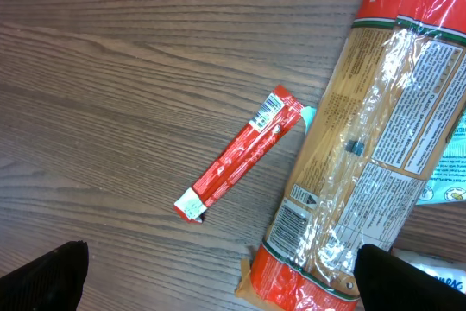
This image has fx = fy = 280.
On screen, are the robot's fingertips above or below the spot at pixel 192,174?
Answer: below
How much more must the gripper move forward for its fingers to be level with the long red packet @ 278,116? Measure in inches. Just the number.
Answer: 6.3
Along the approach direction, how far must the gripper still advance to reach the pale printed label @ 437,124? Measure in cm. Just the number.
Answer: 8.8
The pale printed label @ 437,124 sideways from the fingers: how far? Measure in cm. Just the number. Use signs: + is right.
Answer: 12.8
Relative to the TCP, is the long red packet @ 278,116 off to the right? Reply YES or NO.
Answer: YES
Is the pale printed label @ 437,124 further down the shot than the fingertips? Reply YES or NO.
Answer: NO
